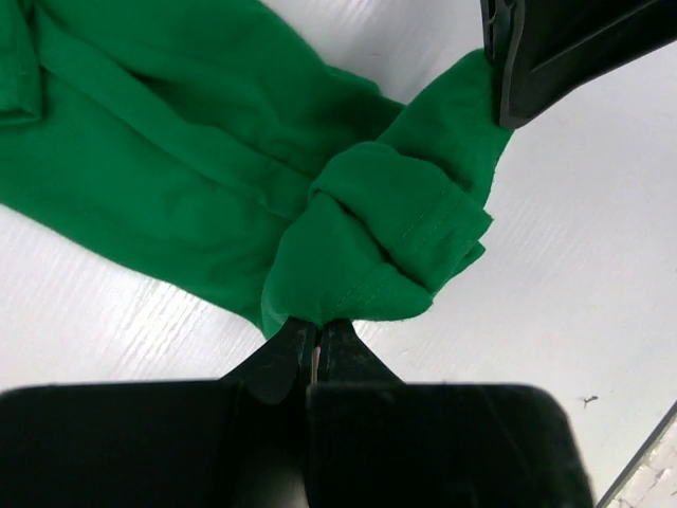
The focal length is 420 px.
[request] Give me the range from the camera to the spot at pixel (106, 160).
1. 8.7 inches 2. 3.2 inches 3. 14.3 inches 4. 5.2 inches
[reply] 1
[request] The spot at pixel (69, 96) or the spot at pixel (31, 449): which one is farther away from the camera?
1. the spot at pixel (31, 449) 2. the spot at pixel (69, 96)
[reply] 2
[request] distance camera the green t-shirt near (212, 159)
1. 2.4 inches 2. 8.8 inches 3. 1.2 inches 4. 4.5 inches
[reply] 2
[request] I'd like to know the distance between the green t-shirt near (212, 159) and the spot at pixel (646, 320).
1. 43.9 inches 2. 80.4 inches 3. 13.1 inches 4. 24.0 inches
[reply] 3
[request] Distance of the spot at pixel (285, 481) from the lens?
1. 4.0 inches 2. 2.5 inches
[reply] 2
